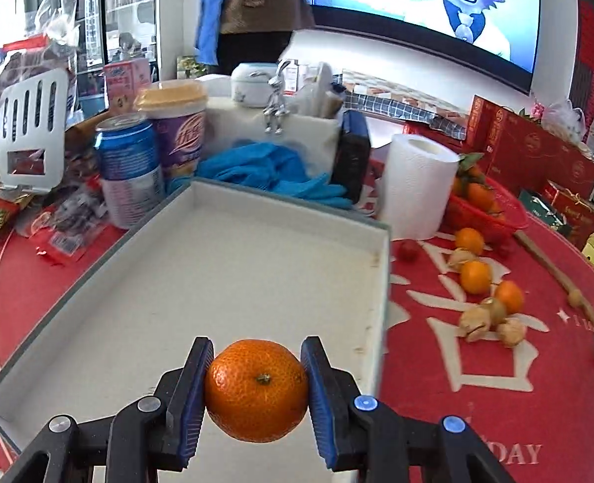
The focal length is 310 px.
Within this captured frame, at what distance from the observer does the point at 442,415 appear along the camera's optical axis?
0.170 meters

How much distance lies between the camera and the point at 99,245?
0.853 ft

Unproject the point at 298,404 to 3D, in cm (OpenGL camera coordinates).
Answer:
(0.2, -5.2, -8.9)

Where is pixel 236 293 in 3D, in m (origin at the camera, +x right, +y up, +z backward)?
(-0.047, -0.041, -0.233)

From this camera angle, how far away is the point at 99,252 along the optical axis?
0.832ft

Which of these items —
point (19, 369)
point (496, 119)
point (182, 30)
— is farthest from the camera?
point (182, 30)

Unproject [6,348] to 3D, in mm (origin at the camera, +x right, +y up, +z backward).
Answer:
(-232, -82, -149)

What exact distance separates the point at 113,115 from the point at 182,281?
0.762ft

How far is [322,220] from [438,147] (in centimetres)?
17.0

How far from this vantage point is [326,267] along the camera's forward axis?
270 mm

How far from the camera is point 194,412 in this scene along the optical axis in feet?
0.242

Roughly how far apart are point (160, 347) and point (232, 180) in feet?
0.648

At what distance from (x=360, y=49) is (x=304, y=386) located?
6.507ft

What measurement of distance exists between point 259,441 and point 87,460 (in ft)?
0.185

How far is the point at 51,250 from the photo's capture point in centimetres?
22.8

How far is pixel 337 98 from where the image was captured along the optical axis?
0.308m

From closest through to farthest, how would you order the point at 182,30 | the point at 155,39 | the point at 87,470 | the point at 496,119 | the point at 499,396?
the point at 87,470 → the point at 499,396 → the point at 496,119 → the point at 155,39 → the point at 182,30

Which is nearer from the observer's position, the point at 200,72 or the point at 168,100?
the point at 168,100

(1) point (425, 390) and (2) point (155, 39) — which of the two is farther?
(2) point (155, 39)

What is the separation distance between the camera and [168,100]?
0.843 ft

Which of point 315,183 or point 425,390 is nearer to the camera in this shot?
point 425,390

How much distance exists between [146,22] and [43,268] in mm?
2021

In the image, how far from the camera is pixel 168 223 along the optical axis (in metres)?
0.282
